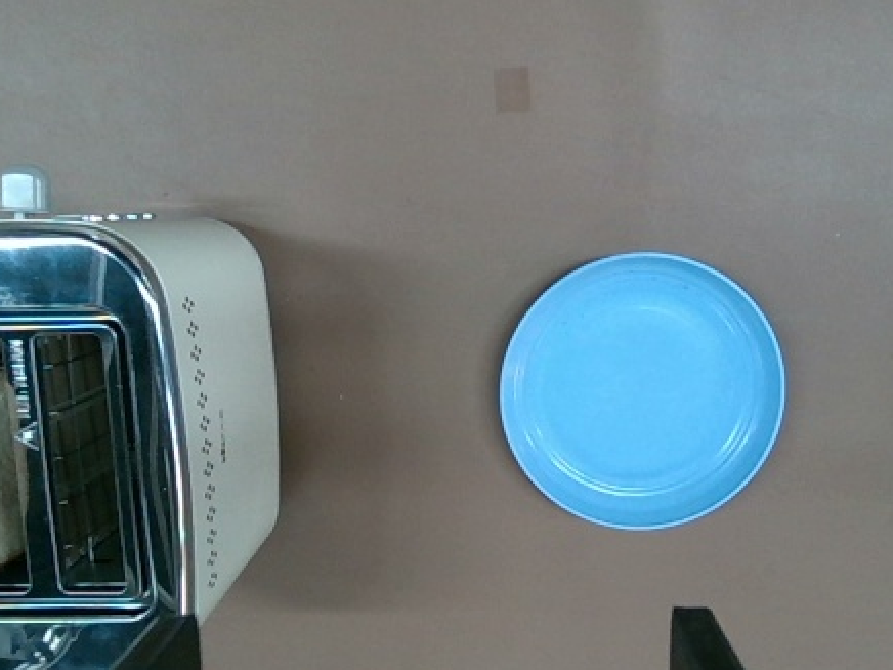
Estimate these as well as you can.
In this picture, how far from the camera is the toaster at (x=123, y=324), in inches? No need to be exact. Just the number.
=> 15
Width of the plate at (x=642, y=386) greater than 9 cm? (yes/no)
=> yes
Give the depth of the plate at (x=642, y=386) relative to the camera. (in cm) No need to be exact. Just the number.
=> 57
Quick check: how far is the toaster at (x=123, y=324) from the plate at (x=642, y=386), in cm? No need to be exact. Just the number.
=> 34
